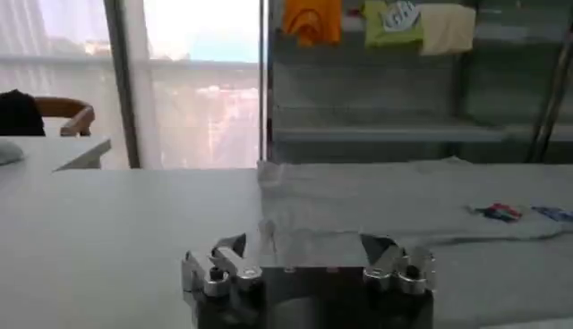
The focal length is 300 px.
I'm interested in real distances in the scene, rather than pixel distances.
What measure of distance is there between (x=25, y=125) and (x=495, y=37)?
1.914 meters

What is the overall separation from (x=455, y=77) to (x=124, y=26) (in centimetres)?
160.1

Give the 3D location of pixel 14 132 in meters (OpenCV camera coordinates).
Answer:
(-1.168, -0.152, 1.257)

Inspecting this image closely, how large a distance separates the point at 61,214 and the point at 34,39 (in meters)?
1.591

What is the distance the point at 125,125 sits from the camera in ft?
5.054

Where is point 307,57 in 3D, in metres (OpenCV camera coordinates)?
(0.089, -0.492, 1.310)

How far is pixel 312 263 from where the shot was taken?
0.870 ft

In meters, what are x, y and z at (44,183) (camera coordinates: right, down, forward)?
(-0.335, 0.021, 0.404)

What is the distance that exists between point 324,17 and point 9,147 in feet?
2.743

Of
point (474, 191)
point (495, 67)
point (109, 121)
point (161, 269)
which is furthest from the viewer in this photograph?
point (109, 121)

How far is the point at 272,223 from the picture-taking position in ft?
1.076

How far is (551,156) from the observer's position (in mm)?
1526

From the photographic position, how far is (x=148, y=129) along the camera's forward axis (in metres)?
1.570

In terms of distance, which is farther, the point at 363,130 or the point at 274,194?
the point at 363,130

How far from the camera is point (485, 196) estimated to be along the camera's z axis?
415mm

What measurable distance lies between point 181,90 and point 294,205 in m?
1.345

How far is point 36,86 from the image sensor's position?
1.477 metres

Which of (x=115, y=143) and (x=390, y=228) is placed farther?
(x=115, y=143)

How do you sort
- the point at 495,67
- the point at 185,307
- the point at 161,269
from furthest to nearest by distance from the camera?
the point at 495,67 > the point at 161,269 > the point at 185,307

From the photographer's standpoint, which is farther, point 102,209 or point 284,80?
point 284,80

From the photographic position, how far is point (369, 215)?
351 millimetres

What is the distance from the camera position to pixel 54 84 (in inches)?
58.31

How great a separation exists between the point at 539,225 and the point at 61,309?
47.6 cm
